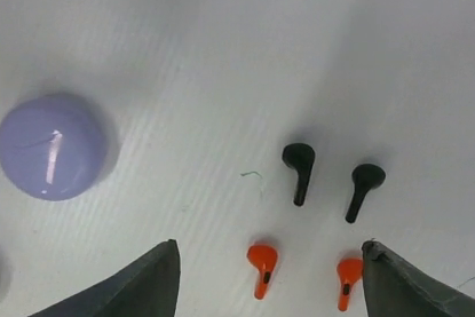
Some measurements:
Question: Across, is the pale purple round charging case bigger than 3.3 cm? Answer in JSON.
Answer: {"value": true}

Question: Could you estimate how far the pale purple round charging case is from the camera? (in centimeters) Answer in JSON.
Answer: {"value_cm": 20.5}

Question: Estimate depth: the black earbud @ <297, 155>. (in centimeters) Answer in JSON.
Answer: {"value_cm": 22.0}

